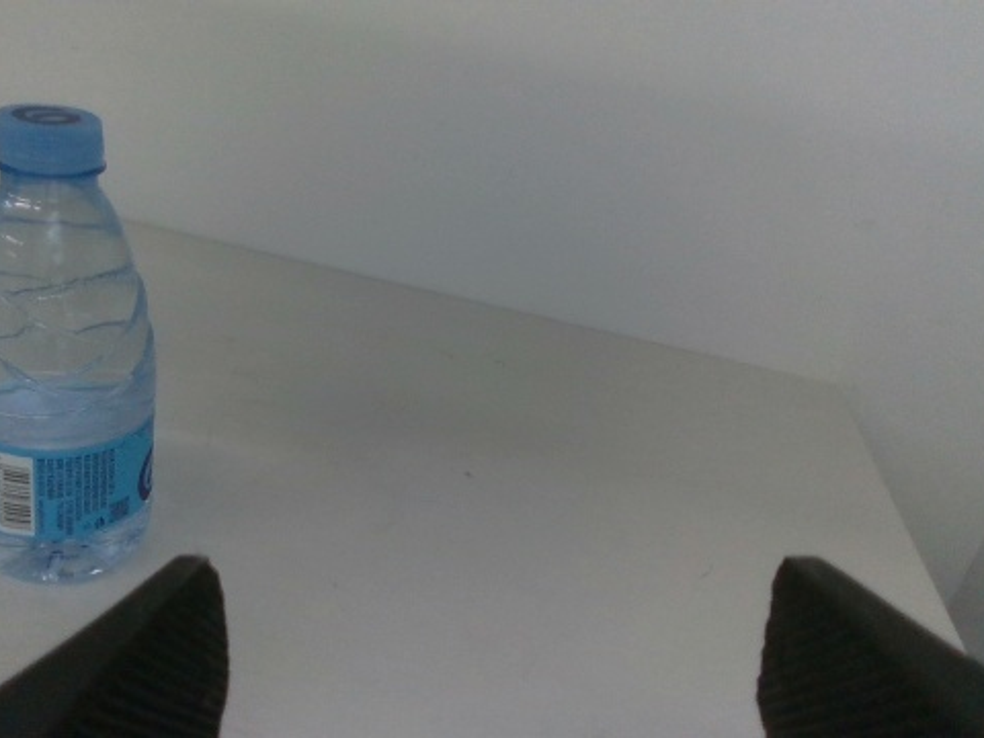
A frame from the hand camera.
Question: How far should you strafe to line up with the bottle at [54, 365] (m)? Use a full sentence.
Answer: Lining my fingers up with the bottle at [54, 365] takes a sideways move of 0.138 metres left.

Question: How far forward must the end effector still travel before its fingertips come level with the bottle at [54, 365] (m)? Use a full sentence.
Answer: In the pointing direction, the distance still to close between the jaws and the bottle at [54, 365] is 0.186 metres.

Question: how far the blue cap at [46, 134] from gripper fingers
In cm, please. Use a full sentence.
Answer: The distance from the fingertips to the blue cap at [46, 134] is 23.3 centimetres.

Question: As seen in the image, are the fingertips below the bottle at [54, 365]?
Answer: Yes.

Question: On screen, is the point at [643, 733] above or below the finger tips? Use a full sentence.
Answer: The point at [643, 733] appears below the finger tips in the picture.

